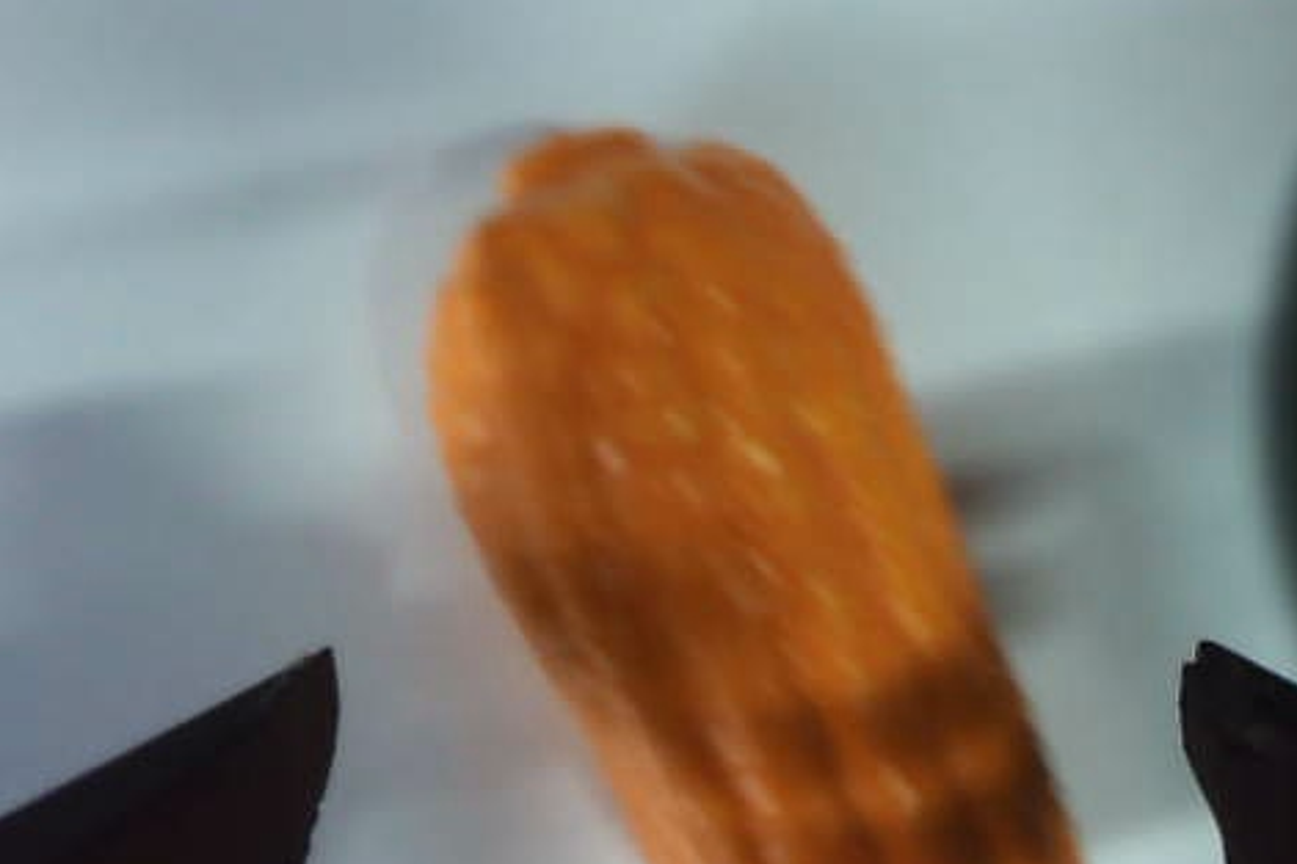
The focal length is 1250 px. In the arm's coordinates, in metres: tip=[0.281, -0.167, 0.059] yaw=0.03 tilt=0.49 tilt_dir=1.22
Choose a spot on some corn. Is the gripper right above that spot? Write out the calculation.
Corn: pixel (746, 685)
Where the gripper would land: (765, 691)
Gap right in the picture ≈ -0.003 m
Gap up in the picture ≈ 0.001 m
Picture right, in the arm's axes = (cos(yaw), sin(yaw)) = (cos(0.03), sin(0.03)) = (1.000, 0.030)
Picture up, in the arm's axes = (-sin(yaw), cos(yaw)) = (-0.030, 1.000)
Move = gap right * picture right + gap up * picture up = -0.003 * (1.000, 0.030) + 0.001 * (-0.030, 1.000) = (-0.003, 0.001) m
Target = tip + move = (0.281, -0.167) + (-0.003, 0.001) = (0.278, -0.166) m
Length of the move = sqrt((-0.003)^2 + 0.001^2) = 0.003 m
Lined up (within 0.02 m)? 0.003 < 0.02, so yes
